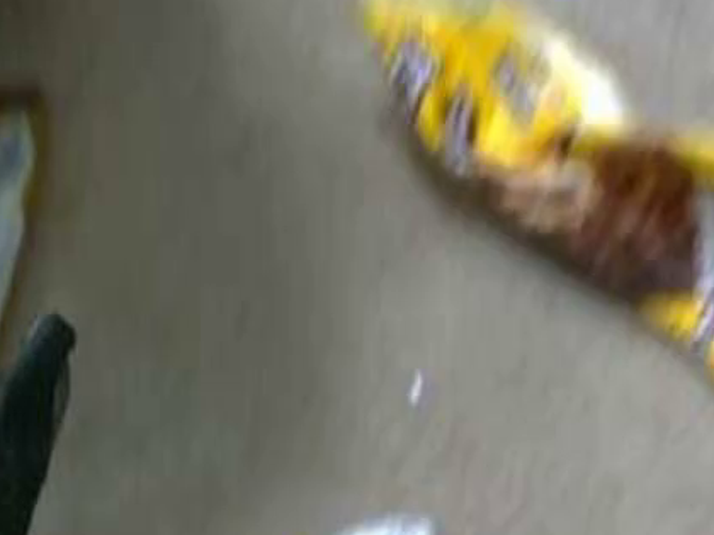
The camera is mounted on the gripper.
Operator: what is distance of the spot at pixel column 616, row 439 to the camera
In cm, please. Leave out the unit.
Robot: 27.4
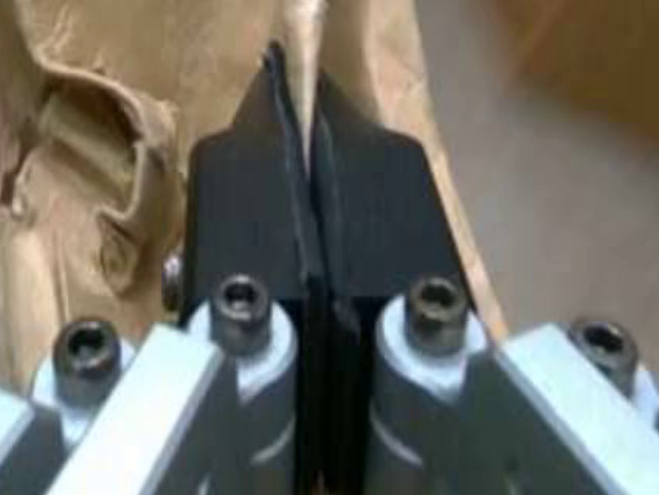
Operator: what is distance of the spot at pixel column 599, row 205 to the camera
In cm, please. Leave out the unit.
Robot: 53.8
